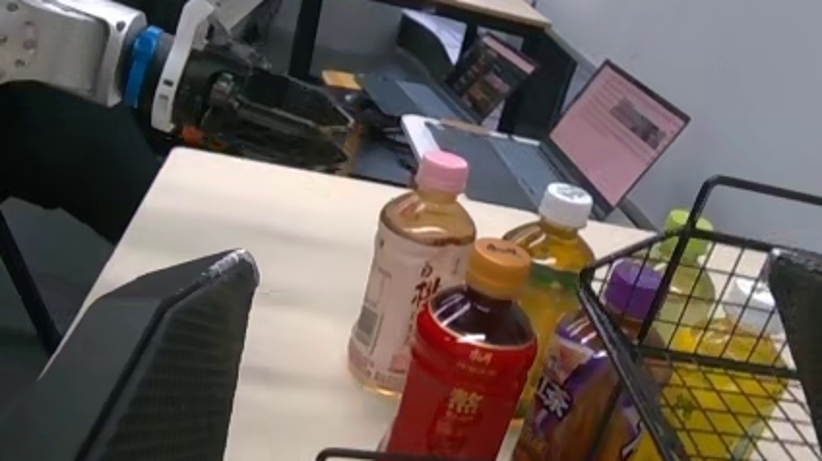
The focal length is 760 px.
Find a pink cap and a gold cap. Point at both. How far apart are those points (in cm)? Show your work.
Pink cap: pixel (444, 171), depth ≈ 45.1 cm
Gold cap: pixel (501, 262), depth ≈ 35.7 cm
Offset in the image plane ≈ 5.5 cm
Depth offset = 45.1 − 35.7 = 9.4 cm
Total distance = √(offset in the image plane² + depth offset²) = √(5.5² + 9.4²) = 10.9 cm
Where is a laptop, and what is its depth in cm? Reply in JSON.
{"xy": [607, 111], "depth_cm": 140.4}
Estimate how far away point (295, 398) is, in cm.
44.9
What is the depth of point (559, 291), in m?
0.447
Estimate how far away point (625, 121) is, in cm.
135.0
